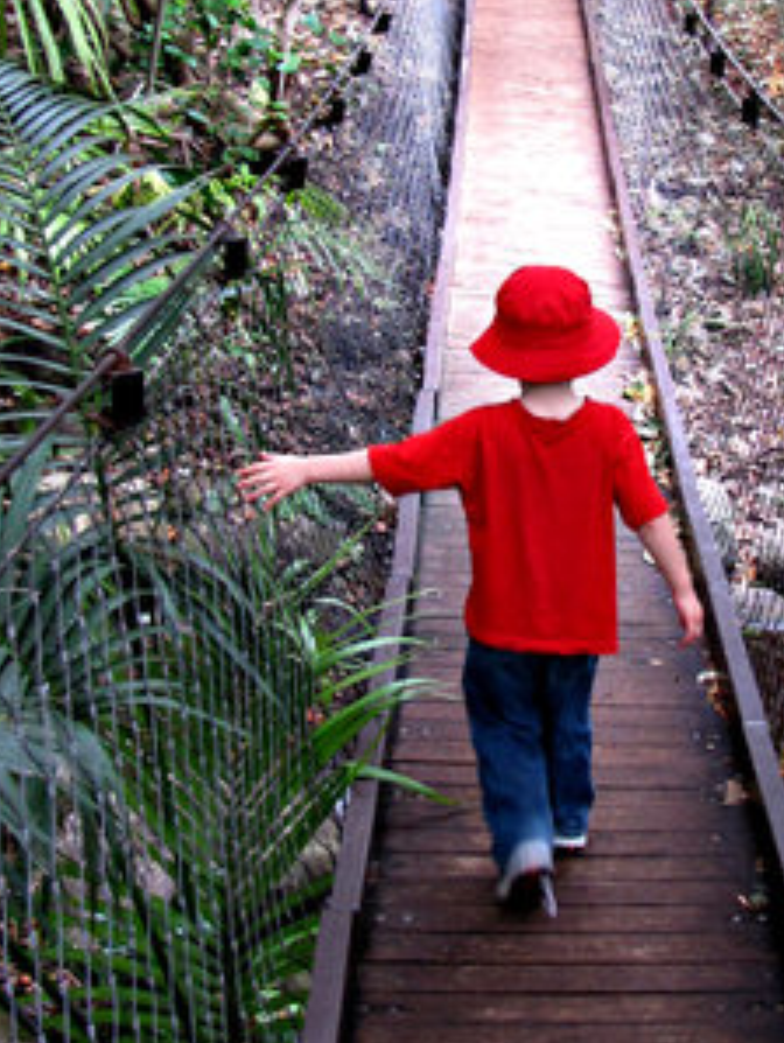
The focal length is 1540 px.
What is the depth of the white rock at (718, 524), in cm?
451.2
